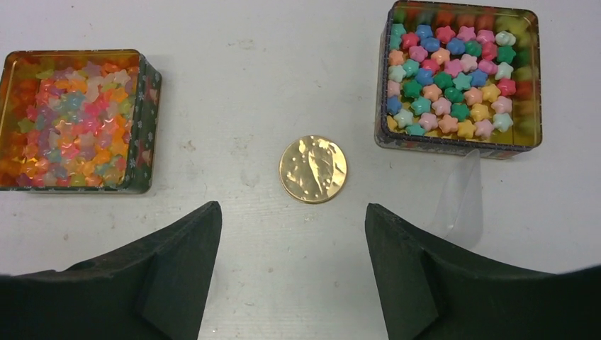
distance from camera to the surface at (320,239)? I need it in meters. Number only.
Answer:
0.365
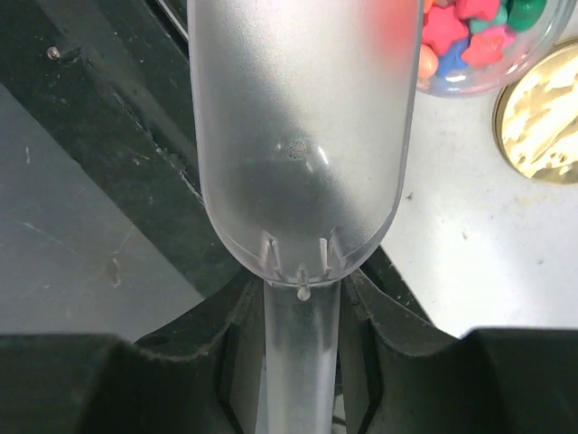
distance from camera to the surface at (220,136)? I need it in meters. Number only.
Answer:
0.107
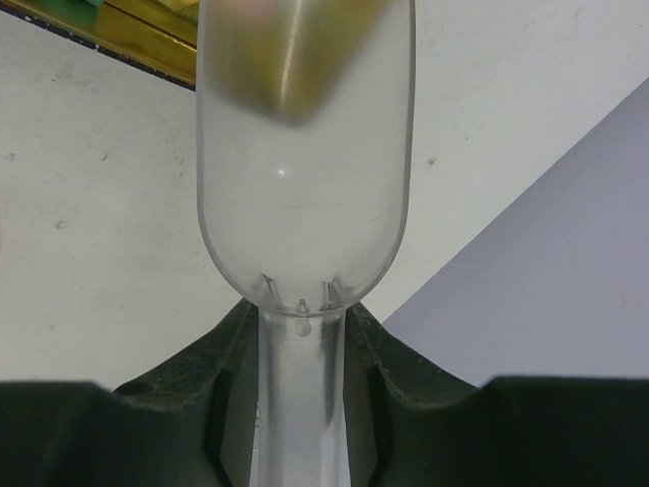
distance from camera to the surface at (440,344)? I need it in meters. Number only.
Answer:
0.543
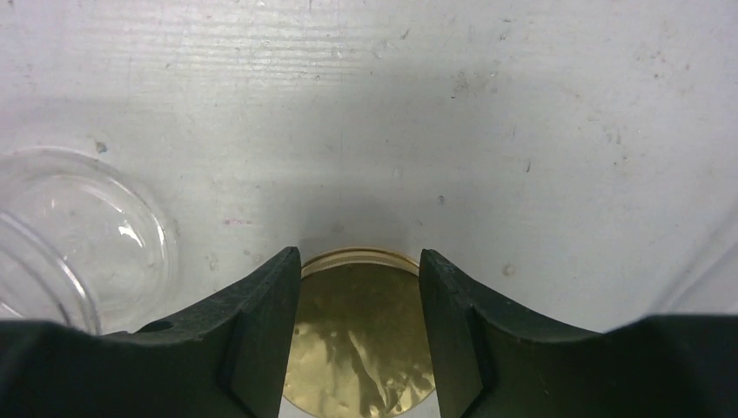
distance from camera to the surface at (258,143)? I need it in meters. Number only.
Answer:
0.144
